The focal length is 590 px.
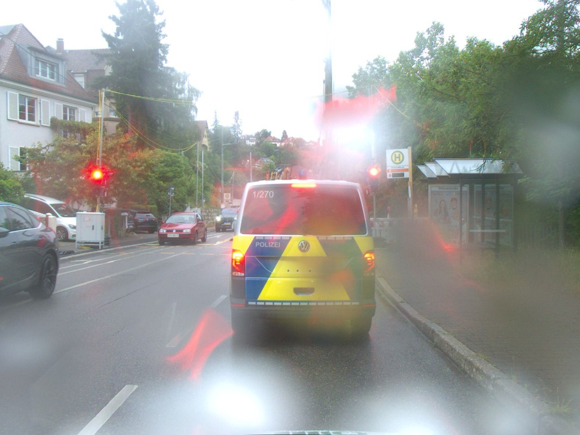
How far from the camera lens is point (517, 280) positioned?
11739mm

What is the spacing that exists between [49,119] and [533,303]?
113 ft

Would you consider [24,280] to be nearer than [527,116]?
Yes

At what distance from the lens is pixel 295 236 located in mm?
6991

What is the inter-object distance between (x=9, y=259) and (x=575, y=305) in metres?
8.73

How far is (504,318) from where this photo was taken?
8.09 meters

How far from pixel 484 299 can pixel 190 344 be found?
5.33 meters

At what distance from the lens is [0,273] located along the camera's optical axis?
27.8 ft

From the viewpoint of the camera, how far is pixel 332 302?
6993 millimetres

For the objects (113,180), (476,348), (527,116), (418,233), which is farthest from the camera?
(113,180)

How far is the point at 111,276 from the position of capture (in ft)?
45.4

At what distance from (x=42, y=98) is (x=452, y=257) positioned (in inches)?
1152

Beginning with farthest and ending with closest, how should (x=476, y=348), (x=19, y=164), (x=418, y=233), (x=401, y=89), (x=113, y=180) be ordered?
(x=19, y=164) → (x=401, y=89) → (x=113, y=180) → (x=418, y=233) → (x=476, y=348)

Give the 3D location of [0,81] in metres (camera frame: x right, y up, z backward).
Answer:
(-16.42, 7.38, -33.16)

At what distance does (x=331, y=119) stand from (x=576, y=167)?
131ft

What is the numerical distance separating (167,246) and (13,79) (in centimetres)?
1634

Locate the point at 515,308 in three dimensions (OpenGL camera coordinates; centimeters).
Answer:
(343, -132, -893)

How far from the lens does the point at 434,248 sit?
19.1 m

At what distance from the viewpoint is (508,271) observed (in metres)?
12.3

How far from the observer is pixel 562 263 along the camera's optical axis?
1275 cm

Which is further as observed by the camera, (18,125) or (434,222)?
(18,125)

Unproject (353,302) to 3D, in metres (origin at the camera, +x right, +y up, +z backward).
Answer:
(0.77, -0.98, -7.02)

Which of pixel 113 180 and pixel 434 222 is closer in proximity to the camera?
pixel 434 222
